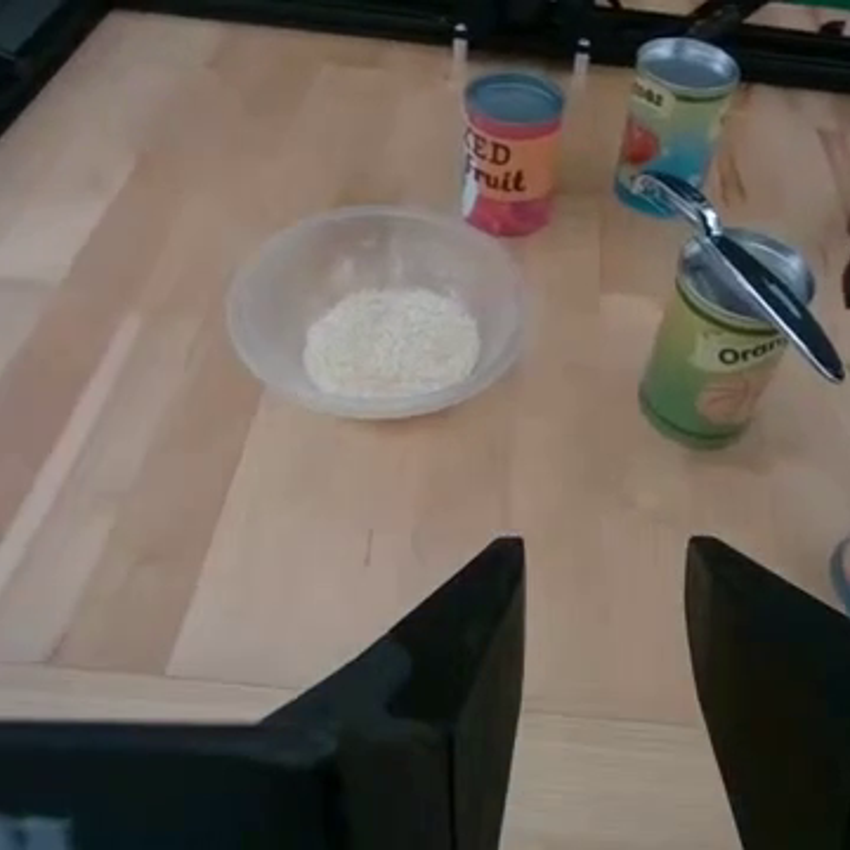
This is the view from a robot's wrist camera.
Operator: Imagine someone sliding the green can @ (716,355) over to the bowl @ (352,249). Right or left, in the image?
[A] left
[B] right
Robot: [A] left
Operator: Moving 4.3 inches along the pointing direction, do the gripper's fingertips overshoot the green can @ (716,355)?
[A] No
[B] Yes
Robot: [A] No
